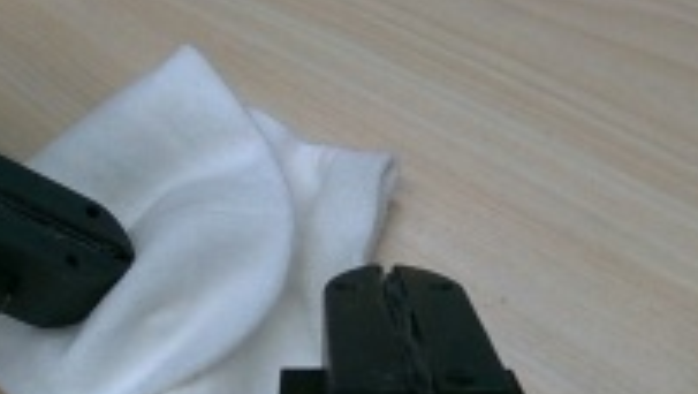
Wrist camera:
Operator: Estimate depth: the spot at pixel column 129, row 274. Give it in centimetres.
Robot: 14.3
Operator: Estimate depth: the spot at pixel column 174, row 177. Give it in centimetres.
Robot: 17.1
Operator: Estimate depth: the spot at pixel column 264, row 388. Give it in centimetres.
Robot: 13.7
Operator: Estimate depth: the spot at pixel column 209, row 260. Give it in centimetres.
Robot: 14.6
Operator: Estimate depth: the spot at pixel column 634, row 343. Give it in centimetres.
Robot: 15.2
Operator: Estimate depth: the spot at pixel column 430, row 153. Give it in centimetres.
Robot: 18.9
